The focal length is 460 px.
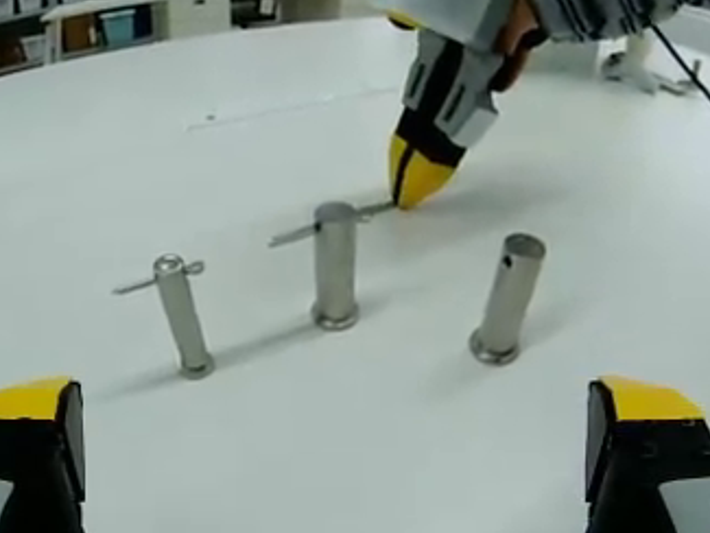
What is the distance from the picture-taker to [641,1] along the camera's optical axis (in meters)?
0.209

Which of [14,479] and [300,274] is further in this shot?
[300,274]

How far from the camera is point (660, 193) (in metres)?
0.371

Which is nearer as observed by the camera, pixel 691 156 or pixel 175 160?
pixel 175 160

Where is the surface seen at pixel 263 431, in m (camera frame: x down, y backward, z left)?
(0.073, -0.190, 0.038)

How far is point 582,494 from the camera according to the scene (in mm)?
162

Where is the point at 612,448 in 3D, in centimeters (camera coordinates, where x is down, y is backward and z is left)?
(4.1, -8.2, -5.4)

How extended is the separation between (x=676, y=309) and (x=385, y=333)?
191mm

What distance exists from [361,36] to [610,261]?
0.832 meters

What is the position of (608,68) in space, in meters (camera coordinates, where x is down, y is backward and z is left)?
(-0.356, -0.737, -0.499)

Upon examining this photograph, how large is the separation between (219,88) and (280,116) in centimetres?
15.5

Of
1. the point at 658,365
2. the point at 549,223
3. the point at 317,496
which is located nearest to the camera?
the point at 317,496

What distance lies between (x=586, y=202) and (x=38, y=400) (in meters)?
0.389

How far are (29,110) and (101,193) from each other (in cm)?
36.6

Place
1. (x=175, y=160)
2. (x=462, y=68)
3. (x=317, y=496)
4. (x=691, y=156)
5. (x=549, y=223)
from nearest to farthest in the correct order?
(x=317, y=496) < (x=462, y=68) < (x=549, y=223) < (x=175, y=160) < (x=691, y=156)

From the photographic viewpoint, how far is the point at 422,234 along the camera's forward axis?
31.4cm

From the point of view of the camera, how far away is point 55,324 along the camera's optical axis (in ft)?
0.738

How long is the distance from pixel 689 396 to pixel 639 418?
0.161m

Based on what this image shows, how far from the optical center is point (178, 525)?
150 mm

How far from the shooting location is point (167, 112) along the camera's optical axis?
1.653ft

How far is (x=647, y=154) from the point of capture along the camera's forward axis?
0.449 m

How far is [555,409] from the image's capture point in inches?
7.85

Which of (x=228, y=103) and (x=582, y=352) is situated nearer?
(x=582, y=352)
